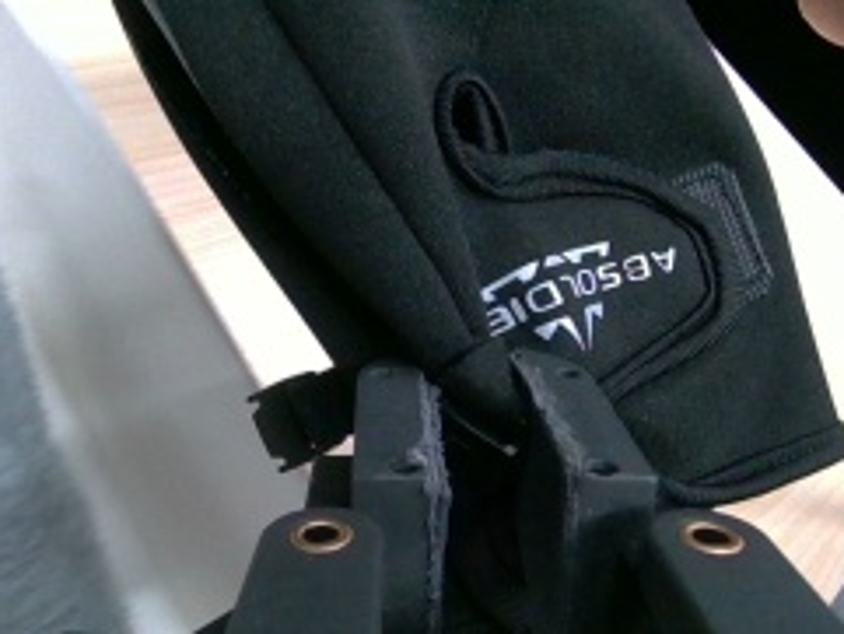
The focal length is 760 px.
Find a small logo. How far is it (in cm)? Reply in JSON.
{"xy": [544, 299], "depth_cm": 11.6}
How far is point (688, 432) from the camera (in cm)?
13.2
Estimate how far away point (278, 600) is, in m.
0.062
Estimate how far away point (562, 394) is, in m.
0.092
